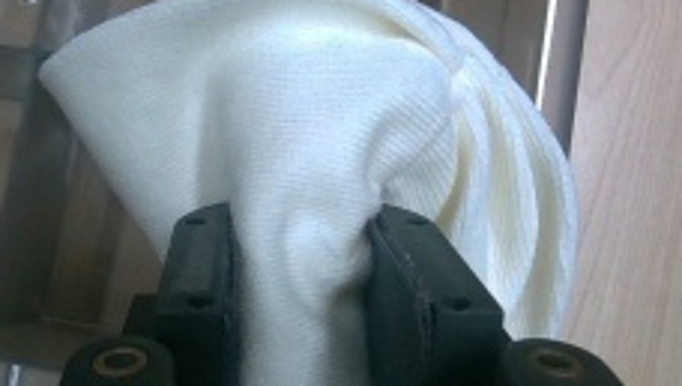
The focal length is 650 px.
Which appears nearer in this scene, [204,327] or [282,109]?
[204,327]

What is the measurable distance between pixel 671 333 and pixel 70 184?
0.654ft

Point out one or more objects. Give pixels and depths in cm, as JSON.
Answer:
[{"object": "white cloth", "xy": [324, 151], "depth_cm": 9.9}]

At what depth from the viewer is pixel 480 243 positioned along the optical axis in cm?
12.0

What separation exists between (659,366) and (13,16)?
0.792 feet

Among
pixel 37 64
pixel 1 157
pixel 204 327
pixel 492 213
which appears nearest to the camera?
pixel 204 327

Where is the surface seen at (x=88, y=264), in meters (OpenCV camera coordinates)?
(-0.081, 0.023, 0.198)

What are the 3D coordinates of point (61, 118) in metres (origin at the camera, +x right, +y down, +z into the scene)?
(-0.083, -0.023, 0.185)

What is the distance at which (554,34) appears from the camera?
0.15 m

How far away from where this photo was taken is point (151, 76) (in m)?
0.11

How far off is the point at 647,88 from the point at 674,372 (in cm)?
9.3

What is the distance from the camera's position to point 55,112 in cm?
17.8

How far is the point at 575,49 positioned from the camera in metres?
0.15

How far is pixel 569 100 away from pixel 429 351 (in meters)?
0.09

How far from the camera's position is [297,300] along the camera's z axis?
94 millimetres

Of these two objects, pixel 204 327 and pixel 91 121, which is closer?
pixel 204 327

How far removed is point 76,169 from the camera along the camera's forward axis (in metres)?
0.20

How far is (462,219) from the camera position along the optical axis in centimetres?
11.5
